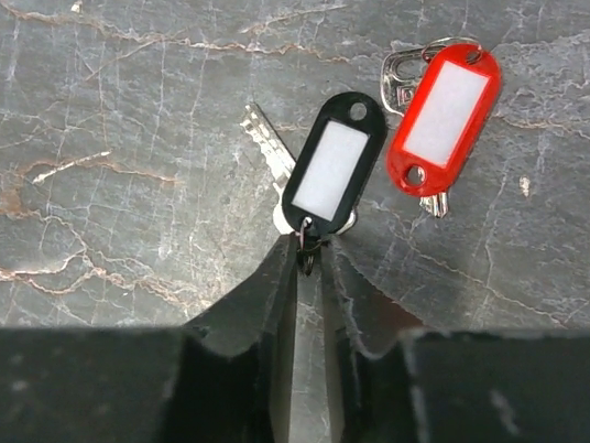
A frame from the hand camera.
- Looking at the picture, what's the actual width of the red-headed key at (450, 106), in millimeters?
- about 23 mm
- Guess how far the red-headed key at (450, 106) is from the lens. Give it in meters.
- about 0.143 m
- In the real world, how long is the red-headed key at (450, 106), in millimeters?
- about 49 mm
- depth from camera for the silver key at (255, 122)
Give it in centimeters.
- about 16.0 cm
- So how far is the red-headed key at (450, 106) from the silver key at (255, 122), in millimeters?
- about 63 mm
